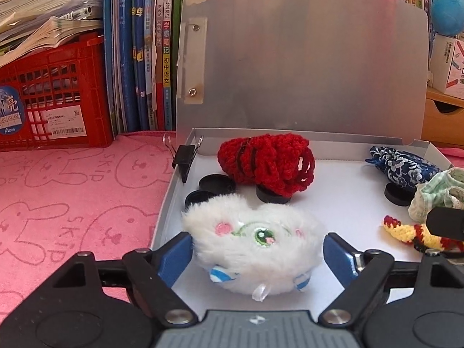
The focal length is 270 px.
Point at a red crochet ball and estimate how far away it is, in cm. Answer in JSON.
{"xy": [279, 163], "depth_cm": 21.0}
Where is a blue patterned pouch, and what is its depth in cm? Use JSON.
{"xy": [406, 170], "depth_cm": 22.8}
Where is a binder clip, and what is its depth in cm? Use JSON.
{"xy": [184, 155], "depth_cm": 22.7}
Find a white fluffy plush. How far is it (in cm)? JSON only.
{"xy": [263, 250], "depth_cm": 14.3}
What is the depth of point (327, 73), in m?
0.292
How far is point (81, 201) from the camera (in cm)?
21.3
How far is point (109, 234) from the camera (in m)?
0.188
